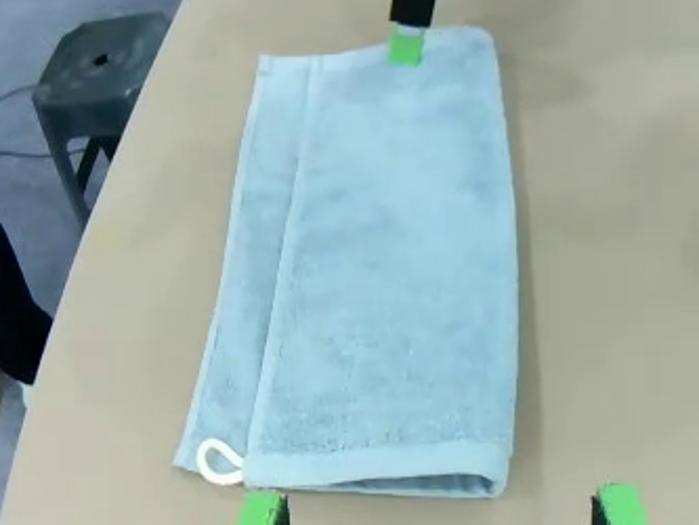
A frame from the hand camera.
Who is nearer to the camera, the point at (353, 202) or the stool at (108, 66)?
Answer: The point at (353, 202) is nearer the lens.
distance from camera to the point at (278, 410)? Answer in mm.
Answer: It's about 425 millimeters away.
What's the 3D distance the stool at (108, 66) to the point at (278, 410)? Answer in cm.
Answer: The distance is about 117.6 centimeters.
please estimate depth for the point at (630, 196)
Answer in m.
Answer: 0.479 meters or so.
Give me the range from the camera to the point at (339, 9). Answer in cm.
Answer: The point at (339, 9) sits about 63.7 centimeters away.
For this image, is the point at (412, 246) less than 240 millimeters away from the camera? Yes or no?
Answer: No.
